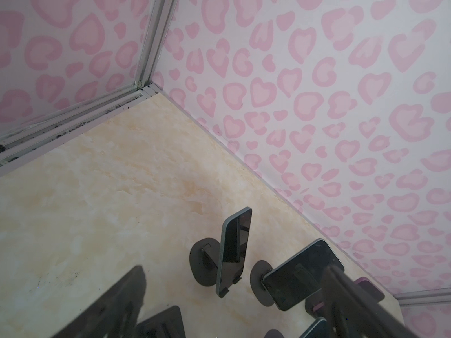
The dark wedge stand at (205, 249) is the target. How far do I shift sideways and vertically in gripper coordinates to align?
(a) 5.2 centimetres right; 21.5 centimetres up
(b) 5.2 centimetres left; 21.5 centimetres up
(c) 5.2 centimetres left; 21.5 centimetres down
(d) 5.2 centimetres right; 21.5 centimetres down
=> (c) 5.2 centimetres left; 21.5 centimetres down
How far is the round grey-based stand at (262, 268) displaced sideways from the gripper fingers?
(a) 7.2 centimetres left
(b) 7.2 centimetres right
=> (b) 7.2 centimetres right
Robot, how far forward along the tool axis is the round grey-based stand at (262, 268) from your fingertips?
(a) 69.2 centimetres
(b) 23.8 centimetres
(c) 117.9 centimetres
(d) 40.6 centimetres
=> (b) 23.8 centimetres
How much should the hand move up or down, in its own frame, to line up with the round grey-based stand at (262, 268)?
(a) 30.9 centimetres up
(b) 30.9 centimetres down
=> (b) 30.9 centimetres down
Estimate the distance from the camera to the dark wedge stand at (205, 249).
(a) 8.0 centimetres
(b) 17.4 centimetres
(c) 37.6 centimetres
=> (c) 37.6 centimetres
